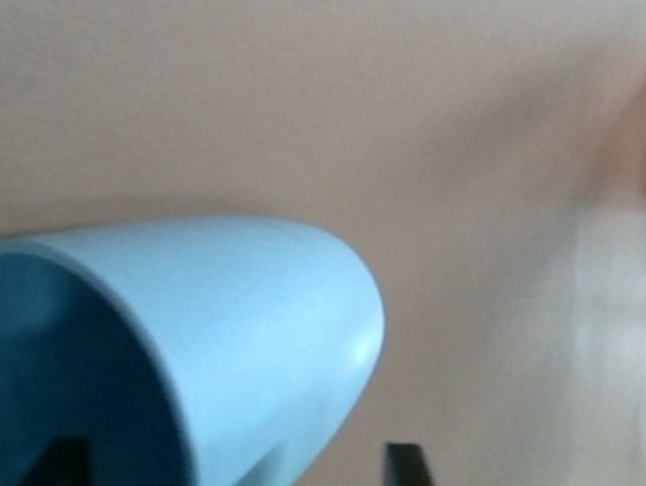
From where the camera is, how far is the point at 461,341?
411mm

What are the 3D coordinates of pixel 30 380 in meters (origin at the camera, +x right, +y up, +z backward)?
(-0.065, -0.030, -0.177)

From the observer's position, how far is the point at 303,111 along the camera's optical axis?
0.891 ft

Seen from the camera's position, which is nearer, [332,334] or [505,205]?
[332,334]

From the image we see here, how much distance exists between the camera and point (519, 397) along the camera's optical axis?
497 millimetres

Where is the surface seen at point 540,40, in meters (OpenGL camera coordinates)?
(0.122, 0.114, -0.453)

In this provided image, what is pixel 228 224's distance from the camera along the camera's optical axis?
0.19m

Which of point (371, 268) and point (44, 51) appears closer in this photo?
point (44, 51)

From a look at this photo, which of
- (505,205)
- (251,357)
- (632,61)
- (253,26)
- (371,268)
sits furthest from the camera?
(632,61)

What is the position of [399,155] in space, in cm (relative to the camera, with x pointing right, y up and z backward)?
(3.1, 3.6, -33.2)

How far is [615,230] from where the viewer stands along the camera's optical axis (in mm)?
644

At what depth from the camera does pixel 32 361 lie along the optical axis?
0.580 feet

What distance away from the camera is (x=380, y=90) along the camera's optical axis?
313 mm

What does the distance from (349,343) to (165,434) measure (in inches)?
1.89

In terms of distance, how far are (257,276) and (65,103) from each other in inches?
2.56

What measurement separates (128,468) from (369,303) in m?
0.07

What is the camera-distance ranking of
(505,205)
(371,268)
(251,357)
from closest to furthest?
1. (251,357)
2. (371,268)
3. (505,205)

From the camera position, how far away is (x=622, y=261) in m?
0.68

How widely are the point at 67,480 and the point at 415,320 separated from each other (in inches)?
9.33

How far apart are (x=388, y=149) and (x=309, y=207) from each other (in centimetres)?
5.8

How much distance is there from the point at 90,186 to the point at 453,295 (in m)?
0.23

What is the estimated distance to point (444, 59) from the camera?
13.98 inches

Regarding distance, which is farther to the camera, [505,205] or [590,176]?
[590,176]
